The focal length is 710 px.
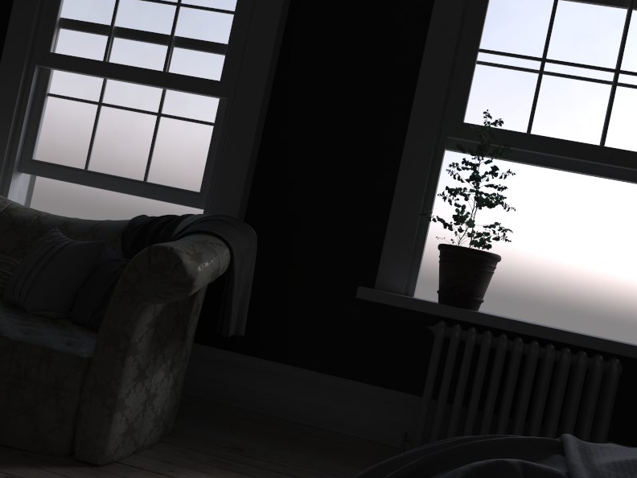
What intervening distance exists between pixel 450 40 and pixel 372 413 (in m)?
2.31

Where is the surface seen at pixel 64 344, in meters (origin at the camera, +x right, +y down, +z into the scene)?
(-1.09, 0.46, 3.11)

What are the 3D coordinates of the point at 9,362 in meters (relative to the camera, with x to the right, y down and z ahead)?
(-1.30, 0.52, 3.04)

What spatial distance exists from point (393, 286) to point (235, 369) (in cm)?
116

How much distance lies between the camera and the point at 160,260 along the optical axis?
2.91m

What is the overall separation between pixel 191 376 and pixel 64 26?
2471 millimetres

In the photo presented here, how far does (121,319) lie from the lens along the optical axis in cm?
293

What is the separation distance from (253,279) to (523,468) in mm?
3363

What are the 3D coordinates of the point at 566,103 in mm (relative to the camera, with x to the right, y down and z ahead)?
(1464, -800, 4175)

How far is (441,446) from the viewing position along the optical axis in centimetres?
175

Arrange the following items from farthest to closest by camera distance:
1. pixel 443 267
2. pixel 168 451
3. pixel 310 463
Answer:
1. pixel 443 267
2. pixel 310 463
3. pixel 168 451

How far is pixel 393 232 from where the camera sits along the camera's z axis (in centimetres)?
427

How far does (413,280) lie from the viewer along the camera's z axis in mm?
4255

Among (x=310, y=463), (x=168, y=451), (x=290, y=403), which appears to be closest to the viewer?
(x=168, y=451)

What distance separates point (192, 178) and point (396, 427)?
2.05 metres

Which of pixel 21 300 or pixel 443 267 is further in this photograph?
pixel 443 267

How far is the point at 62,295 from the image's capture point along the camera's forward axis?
3644 millimetres

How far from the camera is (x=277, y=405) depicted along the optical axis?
4.44 m

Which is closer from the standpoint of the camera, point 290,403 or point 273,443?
point 273,443

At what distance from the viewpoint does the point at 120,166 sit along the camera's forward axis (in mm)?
4794

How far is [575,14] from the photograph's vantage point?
4.21 meters

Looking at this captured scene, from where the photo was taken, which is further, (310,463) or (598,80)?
(598,80)

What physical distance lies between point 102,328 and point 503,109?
8.66 ft
